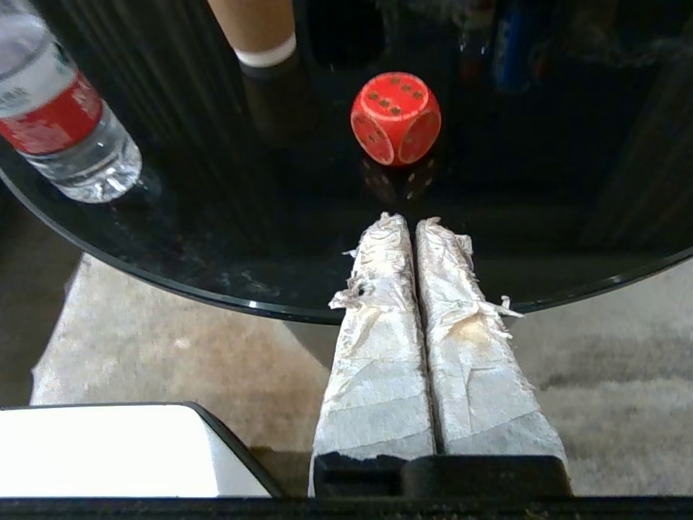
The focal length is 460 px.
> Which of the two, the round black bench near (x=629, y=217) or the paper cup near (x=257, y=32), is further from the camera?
The paper cup.
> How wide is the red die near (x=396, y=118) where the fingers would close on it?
6.5 centimeters.
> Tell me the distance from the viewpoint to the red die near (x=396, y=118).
31.5 centimeters.
